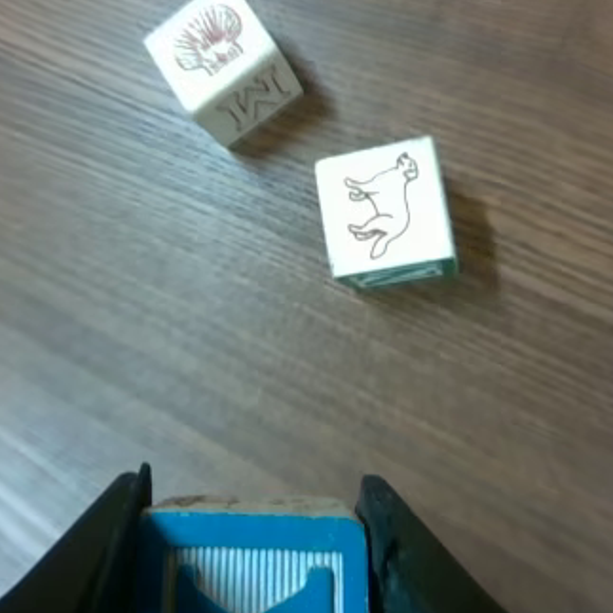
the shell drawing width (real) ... 21 mm
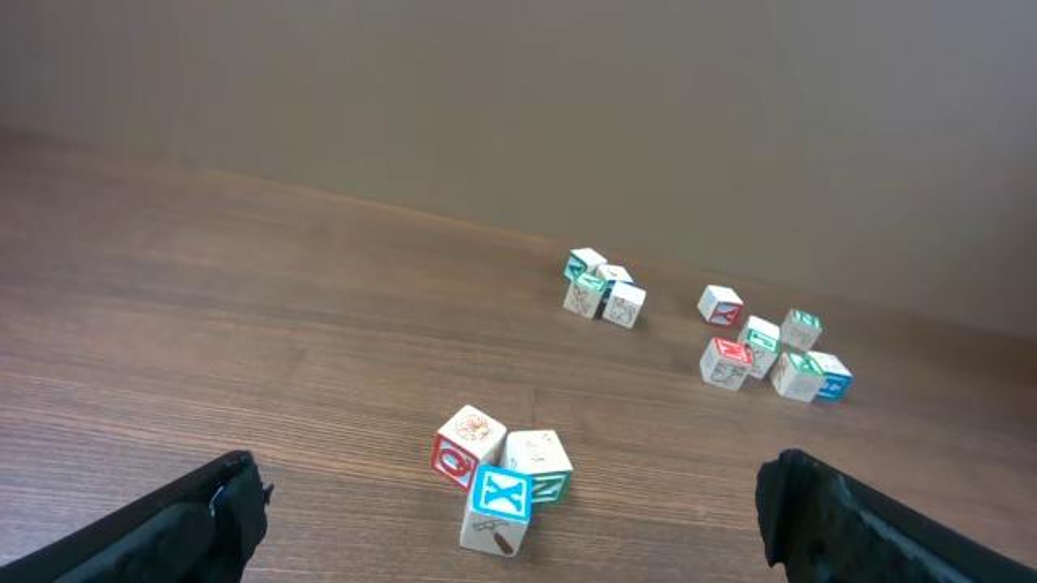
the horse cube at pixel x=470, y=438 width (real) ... 33 mm
